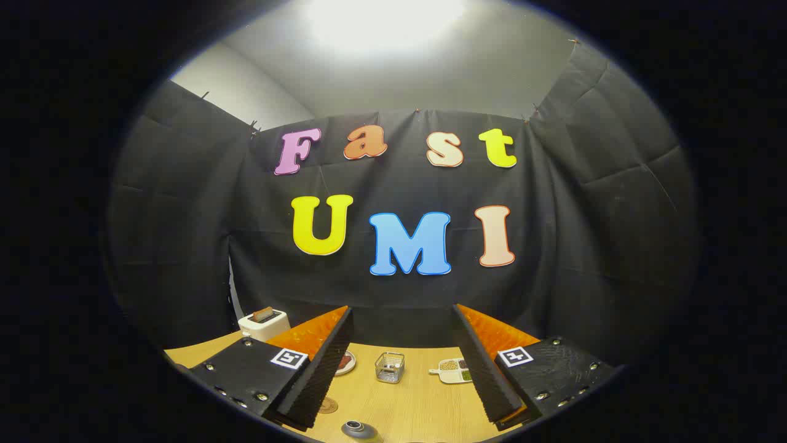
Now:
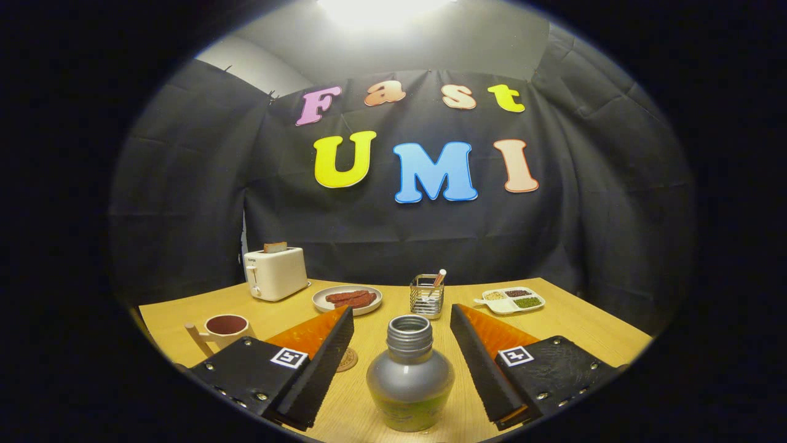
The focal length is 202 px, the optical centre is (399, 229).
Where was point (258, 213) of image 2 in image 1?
[243, 264]
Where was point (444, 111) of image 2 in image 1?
[427, 170]
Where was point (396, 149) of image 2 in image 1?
[372, 219]
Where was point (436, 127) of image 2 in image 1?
[416, 190]
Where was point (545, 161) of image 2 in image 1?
[527, 228]
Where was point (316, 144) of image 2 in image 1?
[293, 202]
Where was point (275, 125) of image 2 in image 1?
[255, 169]
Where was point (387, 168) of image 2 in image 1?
[363, 237]
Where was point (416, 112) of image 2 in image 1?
[396, 171]
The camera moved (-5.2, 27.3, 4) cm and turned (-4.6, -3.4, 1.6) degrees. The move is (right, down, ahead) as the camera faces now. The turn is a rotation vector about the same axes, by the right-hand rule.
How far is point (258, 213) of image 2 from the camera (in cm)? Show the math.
Match in image 1: (243, 264)
Lens distortion: too large to triangulate
Depth ≈ 91.0 cm
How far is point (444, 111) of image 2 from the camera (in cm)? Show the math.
Match in image 1: (427, 170)
Lens distortion: too large to triangulate
Depth ≈ 78.5 cm
